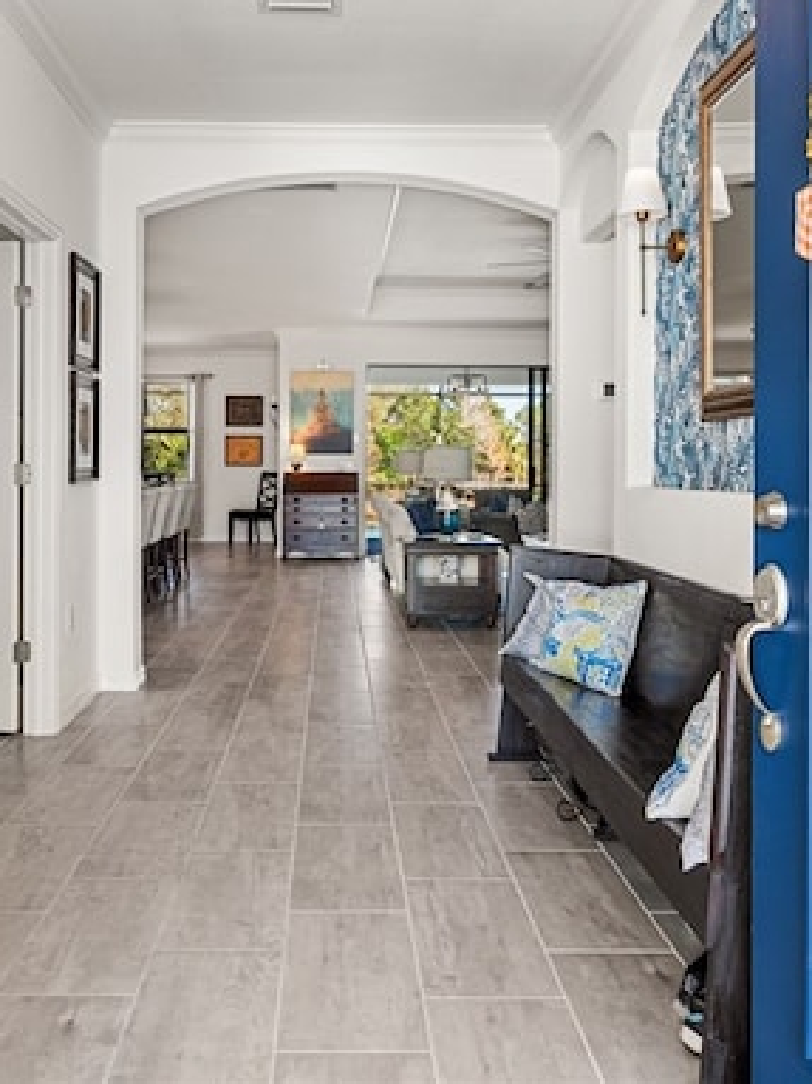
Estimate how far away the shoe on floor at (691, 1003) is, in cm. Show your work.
Edge pixels: (700, 952), (695, 1055)
Real size ≈ 20.6 cm
Size in the image = sqrt((700 - 695)^2 + (1055 - 952)^2) = 103 px
Focal length ≈ 1020 px
Depth = focal length * real size / size in the image = 1020 * 20.6 / 103 = 204.0 cm
